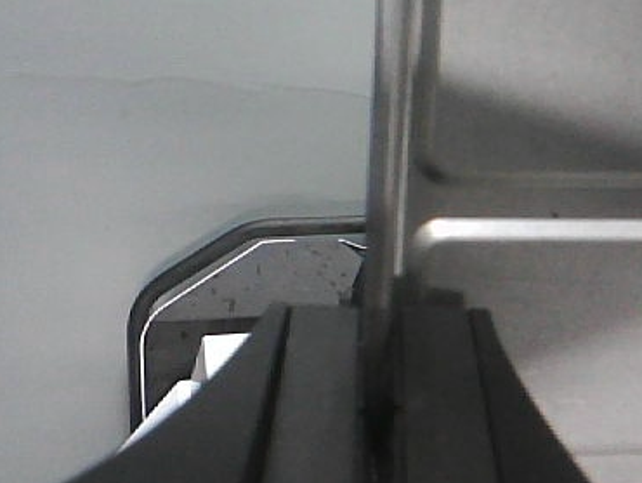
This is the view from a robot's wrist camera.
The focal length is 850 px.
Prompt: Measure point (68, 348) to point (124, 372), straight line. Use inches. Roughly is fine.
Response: ~5 in

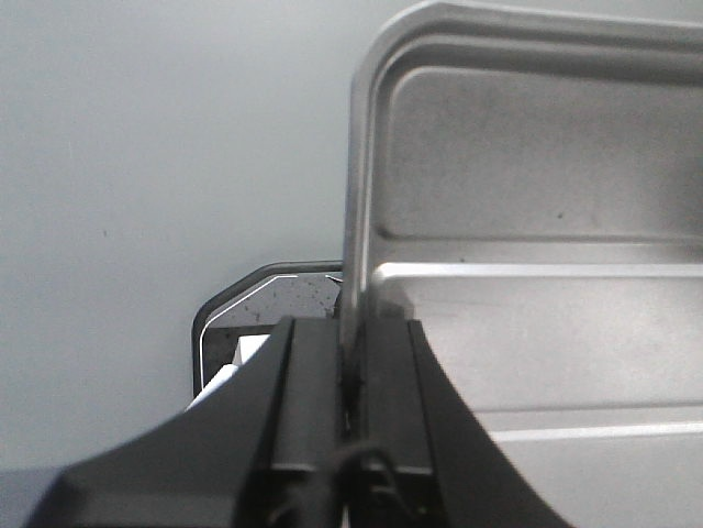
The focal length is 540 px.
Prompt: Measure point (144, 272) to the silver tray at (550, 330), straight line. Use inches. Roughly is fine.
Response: ~33 in

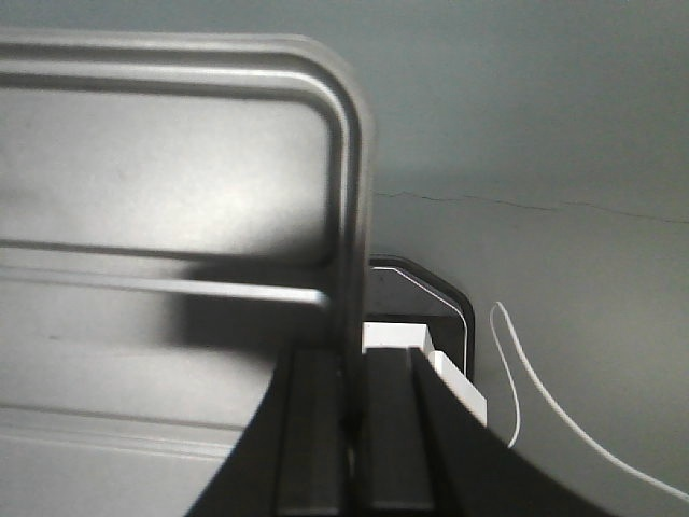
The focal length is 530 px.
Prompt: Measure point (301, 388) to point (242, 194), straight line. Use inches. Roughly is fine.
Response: ~2 in

